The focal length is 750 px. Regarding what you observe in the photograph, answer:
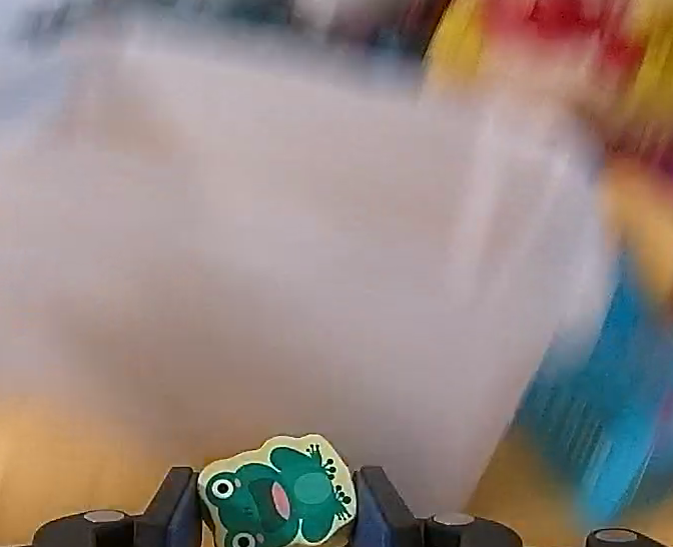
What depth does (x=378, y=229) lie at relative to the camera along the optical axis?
1.283 ft

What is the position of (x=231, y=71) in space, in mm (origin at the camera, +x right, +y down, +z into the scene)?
(-53, -104, 373)

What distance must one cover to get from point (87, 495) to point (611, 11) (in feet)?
1.33

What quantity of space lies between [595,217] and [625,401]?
93mm

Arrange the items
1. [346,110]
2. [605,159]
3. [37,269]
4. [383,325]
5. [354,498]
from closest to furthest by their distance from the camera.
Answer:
1. [354,498]
2. [383,325]
3. [37,269]
4. [346,110]
5. [605,159]

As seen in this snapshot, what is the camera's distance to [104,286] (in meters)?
0.26

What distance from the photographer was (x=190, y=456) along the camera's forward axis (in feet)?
0.97

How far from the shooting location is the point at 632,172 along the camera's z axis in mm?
472

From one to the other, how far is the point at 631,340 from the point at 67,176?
270mm

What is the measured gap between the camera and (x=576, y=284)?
223 mm

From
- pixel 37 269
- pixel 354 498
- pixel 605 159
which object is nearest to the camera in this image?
pixel 354 498

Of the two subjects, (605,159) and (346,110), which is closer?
(346,110)

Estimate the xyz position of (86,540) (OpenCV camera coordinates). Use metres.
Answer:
(-0.030, 0.033, 0.084)

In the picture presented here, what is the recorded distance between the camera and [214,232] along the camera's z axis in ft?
0.72

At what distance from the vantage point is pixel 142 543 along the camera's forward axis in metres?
0.09

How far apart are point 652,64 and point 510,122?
0.459 ft

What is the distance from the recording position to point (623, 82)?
42.3 centimetres

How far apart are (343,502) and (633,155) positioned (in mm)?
406

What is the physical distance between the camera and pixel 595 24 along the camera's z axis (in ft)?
1.40

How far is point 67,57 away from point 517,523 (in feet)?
1.02

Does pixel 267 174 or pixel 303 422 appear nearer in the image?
pixel 303 422

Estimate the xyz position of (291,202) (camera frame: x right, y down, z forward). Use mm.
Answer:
(-23, -37, 395)

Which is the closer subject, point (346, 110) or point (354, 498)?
point (354, 498)
